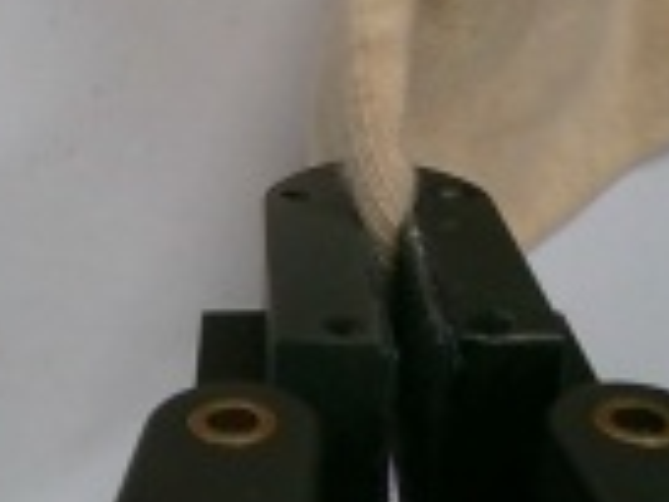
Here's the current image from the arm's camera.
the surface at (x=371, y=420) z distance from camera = 3.2 inches
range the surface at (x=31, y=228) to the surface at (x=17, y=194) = 0.2 inches
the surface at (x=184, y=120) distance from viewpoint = 5.7 inches
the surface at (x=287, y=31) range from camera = 6.2 inches
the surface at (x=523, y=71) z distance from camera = 5.9 inches
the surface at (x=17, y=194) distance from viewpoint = 5.3 inches
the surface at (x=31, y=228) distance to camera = 5.2 inches
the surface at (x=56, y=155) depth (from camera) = 5.4 inches
